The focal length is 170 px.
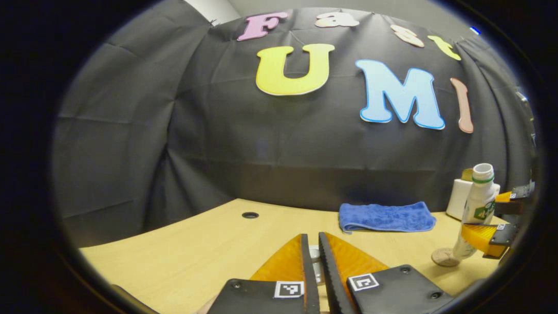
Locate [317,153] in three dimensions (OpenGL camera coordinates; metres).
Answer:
(0.140, 0.013, -0.577)

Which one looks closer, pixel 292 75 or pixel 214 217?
pixel 214 217

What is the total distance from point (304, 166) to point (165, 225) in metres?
0.801

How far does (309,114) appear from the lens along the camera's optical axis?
1.919ft

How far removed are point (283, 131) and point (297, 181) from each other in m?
0.221

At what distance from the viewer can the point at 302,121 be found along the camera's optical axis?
1.939ft

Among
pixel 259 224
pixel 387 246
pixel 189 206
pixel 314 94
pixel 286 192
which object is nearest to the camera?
pixel 387 246

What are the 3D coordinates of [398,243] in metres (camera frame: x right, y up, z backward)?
(0.305, -0.254, -0.277)

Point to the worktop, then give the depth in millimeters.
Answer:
(210, 253), 272 millimeters

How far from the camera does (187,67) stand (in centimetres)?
69.9

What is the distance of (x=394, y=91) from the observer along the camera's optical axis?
0.471 m

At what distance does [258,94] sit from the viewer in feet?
2.075

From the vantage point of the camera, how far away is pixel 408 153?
46.0 centimetres

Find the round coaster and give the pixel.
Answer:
(444, 257)

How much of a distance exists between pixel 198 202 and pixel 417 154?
99.7 centimetres

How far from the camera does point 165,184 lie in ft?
2.241

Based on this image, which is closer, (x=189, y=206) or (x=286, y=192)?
(x=286, y=192)

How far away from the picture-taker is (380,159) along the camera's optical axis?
50.2 cm

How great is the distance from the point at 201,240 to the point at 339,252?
0.358 m
